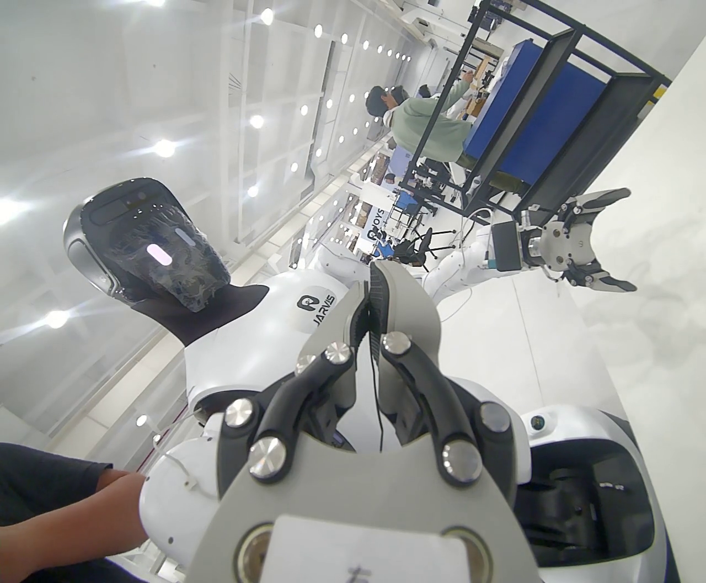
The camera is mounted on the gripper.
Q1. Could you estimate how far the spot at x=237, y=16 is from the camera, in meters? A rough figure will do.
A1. Approximately 3.16 meters

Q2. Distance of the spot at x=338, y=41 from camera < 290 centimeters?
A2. No

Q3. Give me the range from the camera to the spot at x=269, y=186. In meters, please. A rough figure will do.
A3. Approximately 5.29 meters

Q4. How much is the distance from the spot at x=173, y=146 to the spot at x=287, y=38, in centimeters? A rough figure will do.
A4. Approximately 260 centimeters

